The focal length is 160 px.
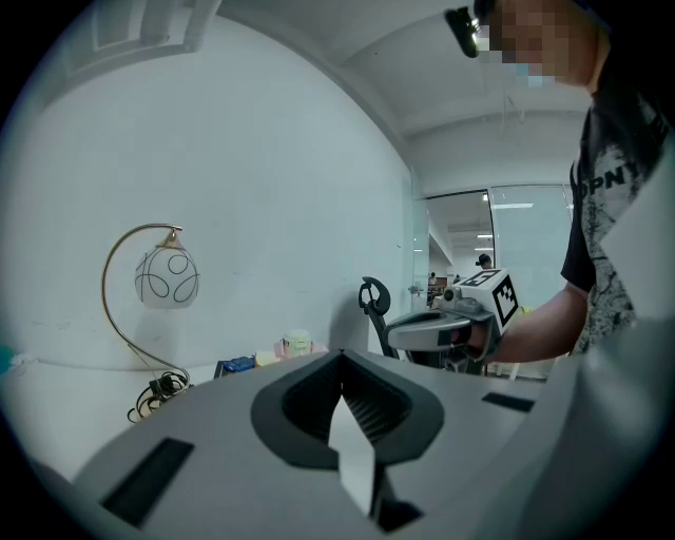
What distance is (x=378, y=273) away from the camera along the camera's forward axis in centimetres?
113.7

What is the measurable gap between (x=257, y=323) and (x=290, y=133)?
830 millimetres

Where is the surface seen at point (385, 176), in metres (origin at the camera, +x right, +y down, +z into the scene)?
(0.410, -0.802, 1.221)

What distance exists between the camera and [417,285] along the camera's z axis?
54.88 inches

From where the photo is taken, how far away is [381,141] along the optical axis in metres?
1.20

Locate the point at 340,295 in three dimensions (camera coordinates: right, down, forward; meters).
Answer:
(0.014, 0.140, 0.853)

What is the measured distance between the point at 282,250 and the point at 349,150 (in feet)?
2.63

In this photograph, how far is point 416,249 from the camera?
160.8 centimetres

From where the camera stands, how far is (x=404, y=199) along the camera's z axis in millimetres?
1521

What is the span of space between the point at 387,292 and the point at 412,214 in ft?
4.59

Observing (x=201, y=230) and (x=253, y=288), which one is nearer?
(x=201, y=230)

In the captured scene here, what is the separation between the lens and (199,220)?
388 mm

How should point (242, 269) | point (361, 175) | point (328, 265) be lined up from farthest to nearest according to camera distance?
1. point (361, 175)
2. point (328, 265)
3. point (242, 269)

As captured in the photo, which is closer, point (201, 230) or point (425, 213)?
point (201, 230)

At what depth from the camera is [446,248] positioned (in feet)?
14.44

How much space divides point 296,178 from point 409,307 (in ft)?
4.39

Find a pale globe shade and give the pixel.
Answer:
[167,277]

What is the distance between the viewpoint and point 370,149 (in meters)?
1.06
